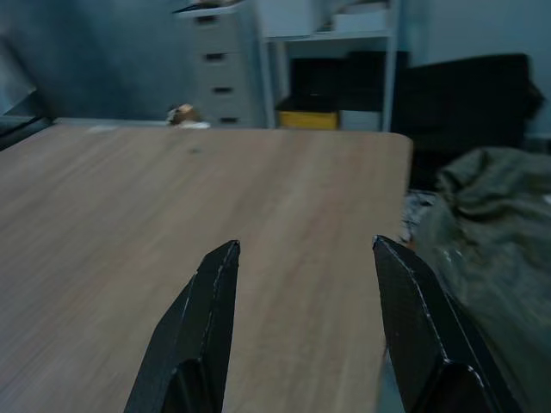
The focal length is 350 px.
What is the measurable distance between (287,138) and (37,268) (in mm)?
326

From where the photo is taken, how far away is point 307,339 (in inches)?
9.53

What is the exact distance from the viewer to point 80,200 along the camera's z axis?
43.2 cm

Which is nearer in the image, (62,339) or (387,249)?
(387,249)

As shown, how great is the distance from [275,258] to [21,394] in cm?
20.2

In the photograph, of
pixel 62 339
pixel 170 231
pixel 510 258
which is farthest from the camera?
pixel 510 258

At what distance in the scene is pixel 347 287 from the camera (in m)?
0.273

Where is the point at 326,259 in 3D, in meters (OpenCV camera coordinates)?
(0.041, 0.044, 0.299)

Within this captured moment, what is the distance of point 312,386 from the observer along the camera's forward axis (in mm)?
215

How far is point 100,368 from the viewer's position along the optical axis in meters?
0.242

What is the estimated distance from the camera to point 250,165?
1.456 ft

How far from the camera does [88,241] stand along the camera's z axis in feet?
1.187

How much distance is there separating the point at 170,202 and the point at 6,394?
0.219 metres

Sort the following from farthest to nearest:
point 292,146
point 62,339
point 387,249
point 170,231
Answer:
point 292,146 > point 170,231 > point 62,339 > point 387,249

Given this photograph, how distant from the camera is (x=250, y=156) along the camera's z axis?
46.2cm

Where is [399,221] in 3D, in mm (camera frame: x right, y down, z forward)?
(112, 13, 326)

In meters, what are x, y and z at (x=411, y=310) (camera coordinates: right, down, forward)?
(0.030, 0.023, 0.080)

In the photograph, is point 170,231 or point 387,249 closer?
point 387,249

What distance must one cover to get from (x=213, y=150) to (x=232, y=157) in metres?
0.040

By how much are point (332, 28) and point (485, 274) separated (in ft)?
3.536

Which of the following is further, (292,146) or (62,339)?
(292,146)

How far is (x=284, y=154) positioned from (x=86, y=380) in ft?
1.042

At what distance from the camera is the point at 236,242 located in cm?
10.5
